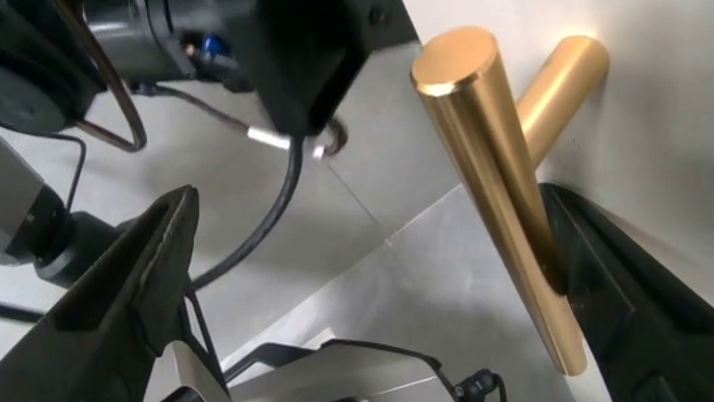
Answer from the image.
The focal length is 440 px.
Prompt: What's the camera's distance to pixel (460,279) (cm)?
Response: Approximately 77.9 cm.

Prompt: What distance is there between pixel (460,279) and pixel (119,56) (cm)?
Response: Approximately 68.2 cm.

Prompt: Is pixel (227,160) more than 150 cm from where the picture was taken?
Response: No.

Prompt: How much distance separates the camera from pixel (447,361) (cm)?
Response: Approximately 72.1 cm.

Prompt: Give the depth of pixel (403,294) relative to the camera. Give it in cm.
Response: Approximately 82.0 cm.

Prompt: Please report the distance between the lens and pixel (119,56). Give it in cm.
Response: Approximately 19.6 cm.

